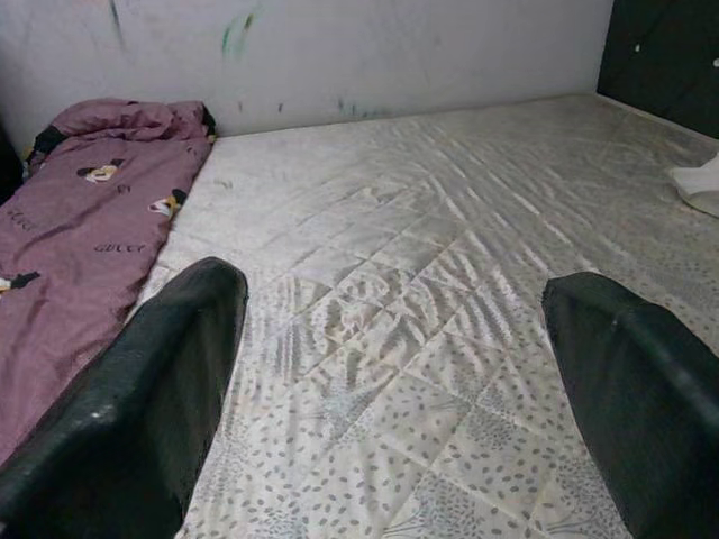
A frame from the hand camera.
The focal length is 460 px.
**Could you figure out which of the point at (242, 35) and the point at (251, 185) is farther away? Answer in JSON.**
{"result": "point at (242, 35)"}

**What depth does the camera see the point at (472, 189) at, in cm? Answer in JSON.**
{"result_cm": 97.6}

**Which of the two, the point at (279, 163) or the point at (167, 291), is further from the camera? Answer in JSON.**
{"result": "point at (279, 163)"}

